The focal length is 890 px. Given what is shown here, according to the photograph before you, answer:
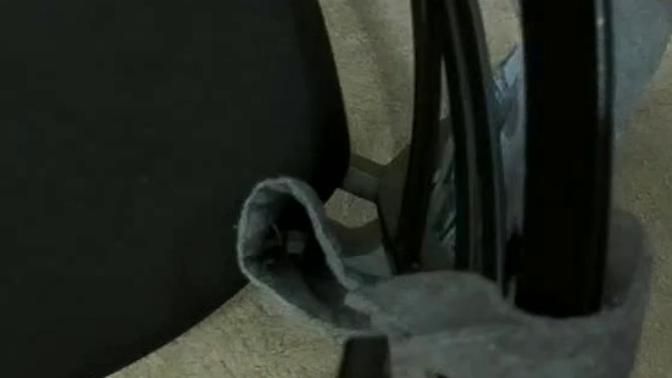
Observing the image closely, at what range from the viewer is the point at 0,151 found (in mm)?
608

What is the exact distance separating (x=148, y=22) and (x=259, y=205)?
0.582 feet

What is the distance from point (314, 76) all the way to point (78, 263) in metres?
0.203

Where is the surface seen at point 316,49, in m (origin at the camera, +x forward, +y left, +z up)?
(0.591, 0.010, 0.088)

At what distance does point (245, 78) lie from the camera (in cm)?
58.1

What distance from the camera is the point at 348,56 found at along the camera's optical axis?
106.5 centimetres

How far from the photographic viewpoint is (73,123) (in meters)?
0.599

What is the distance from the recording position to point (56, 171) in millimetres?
609

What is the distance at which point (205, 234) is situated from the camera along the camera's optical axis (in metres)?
0.614

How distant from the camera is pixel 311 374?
114.4 centimetres

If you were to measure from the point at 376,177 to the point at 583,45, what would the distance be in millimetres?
485

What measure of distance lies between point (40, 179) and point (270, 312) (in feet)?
1.831

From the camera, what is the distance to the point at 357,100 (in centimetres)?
107.4

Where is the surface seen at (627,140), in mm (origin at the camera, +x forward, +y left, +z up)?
(1024, -342, 58)

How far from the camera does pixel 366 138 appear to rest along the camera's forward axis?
1082 millimetres

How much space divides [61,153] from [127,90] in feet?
0.198

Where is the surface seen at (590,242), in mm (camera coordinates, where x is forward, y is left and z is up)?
(167, -49, -10)

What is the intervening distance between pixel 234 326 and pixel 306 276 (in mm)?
696
